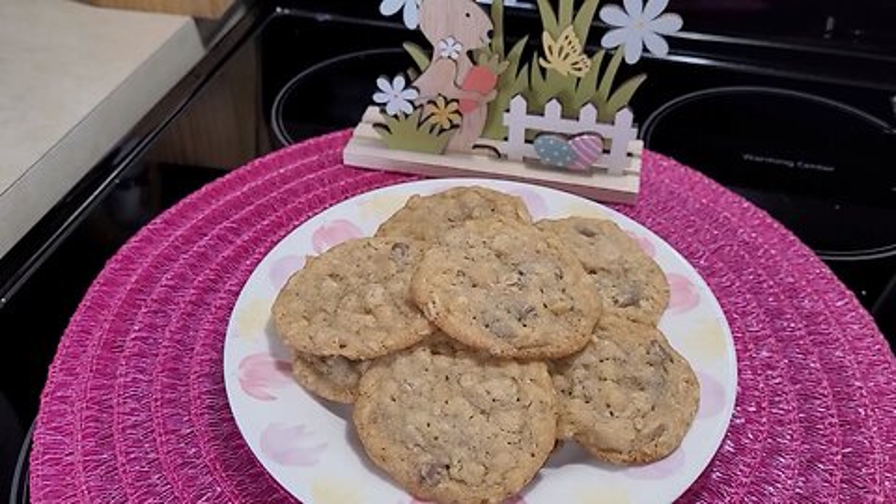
Between the chocolate chip cookie at column 506, row 290 and the white picket fence decor at column 568, row 127, how far is it, in cm?
Answer:
Roughly 16.8 cm.
If I'm looking through this camera, how far away is the green grass decoration at column 413, row 133, in cm?
Answer:
Roughly 80.3 cm.
The surface at column 182, row 215 and the surface at column 251, row 49: how much farther off is the second one, in cm?
Answer:
Roughly 16.0 cm.
Check which of the chocolate chip cookie at column 506, row 290 and the white picket fence decor at column 568, row 127 is farther from the camera.
Answer:
The white picket fence decor.
